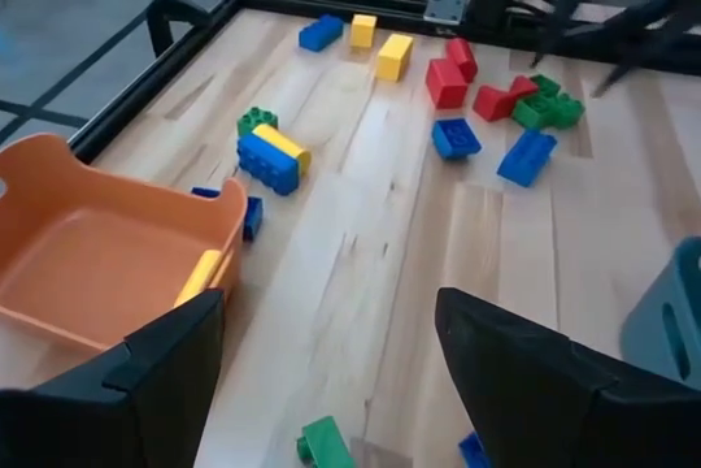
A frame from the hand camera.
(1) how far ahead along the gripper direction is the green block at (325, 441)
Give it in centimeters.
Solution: roughly 9.2 cm
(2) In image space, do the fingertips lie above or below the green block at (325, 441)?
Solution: above
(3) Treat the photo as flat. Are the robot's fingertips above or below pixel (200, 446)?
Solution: above
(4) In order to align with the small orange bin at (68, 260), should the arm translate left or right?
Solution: left
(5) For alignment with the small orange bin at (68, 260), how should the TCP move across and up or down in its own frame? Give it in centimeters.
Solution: left: 19.8 cm / down: 8.1 cm
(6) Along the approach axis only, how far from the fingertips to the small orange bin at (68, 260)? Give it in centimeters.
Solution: roughly 22.4 cm
